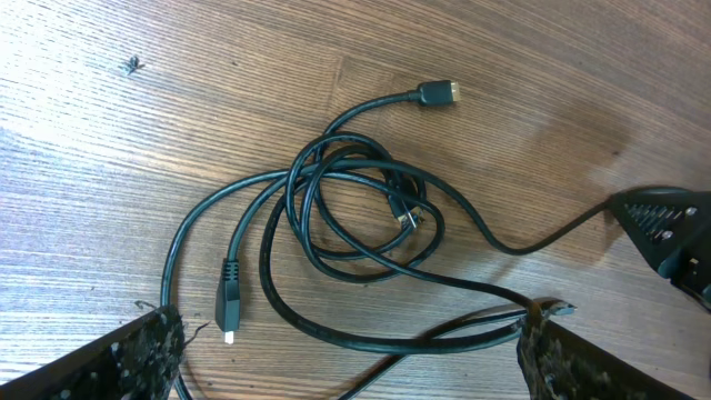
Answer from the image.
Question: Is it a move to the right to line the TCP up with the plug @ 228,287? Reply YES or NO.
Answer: NO

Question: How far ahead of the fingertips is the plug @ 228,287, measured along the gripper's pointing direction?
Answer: It's 4.1 in.

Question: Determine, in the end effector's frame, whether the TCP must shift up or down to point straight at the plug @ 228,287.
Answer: It's down.

